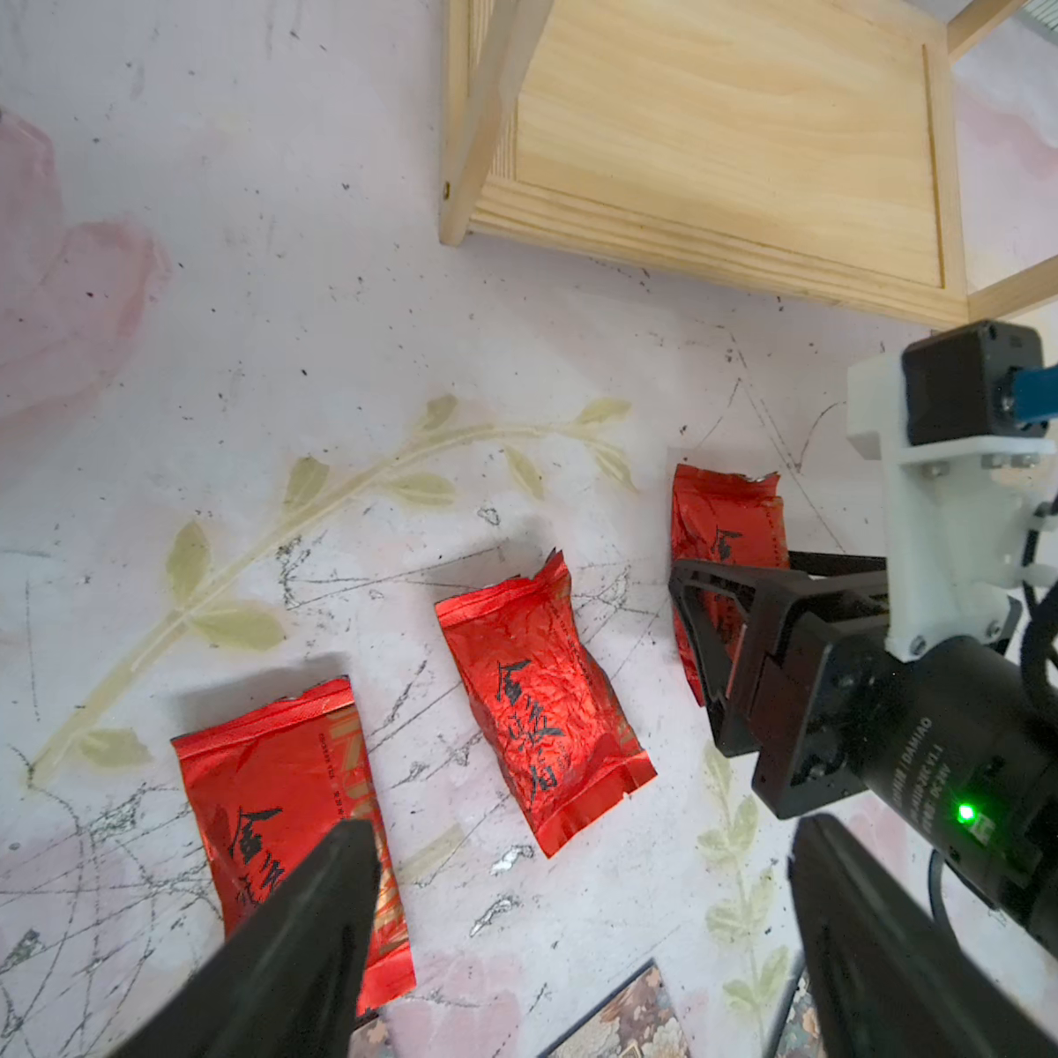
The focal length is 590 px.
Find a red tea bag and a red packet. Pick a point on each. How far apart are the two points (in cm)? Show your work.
Red tea bag: at (728, 512), depth ≈ 26.5 cm
Red packet: at (540, 692), depth ≈ 21.9 cm
Offset in the image plane ≈ 10.2 cm
Depth offset = 26.5 - 21.9 = 4.6 cm
Distance = √(offset in the image plane² + depth offset²) = √(10.2² + 4.6²) = 11.2 cm
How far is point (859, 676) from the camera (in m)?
0.18
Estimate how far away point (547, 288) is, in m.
0.27
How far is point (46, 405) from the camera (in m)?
0.19
